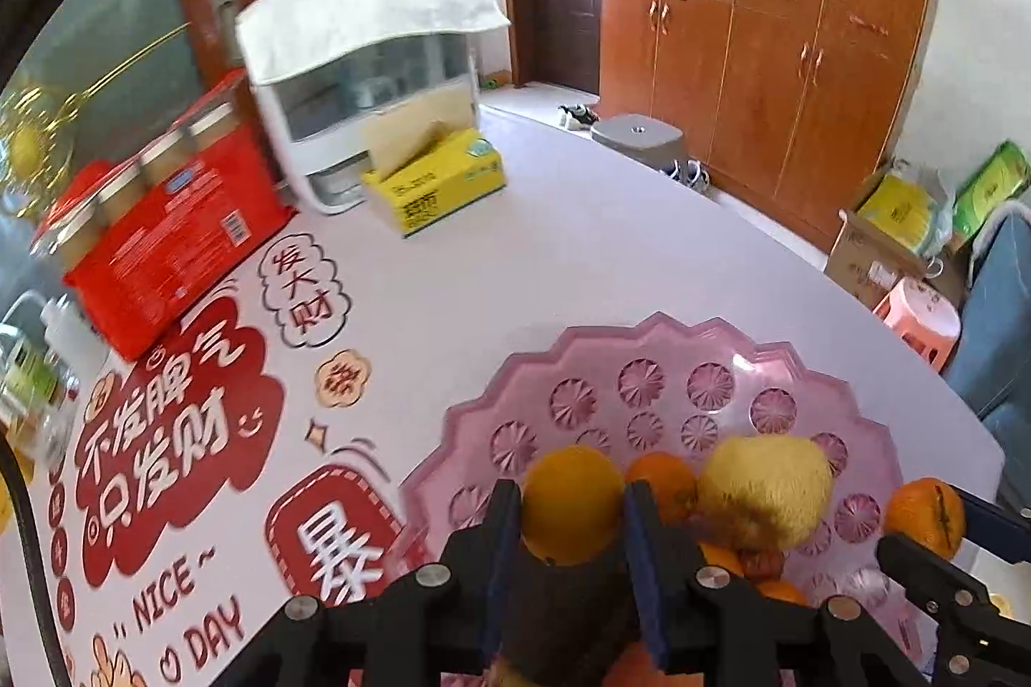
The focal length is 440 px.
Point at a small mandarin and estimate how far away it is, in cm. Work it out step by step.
Pixel: (664, 481)
Endpoints: (641, 455), (692, 509)
Size in the image = √((692 − 641)² + (509 − 455)²) = 74 px
Actual size ≈ 4.1 cm
Distance from the camera = focal length × actual size ÷ size in the image = 440 × 4.1 ÷ 74 = 24.4 cm
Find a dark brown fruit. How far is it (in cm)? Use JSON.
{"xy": [568, 621], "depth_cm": 16.5}
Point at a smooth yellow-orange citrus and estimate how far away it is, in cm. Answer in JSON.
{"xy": [573, 504], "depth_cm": 11.8}
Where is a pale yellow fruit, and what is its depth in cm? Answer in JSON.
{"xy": [768, 489], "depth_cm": 18.3}
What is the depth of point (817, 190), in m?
1.37
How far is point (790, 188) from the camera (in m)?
1.47
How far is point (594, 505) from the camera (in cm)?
11.9
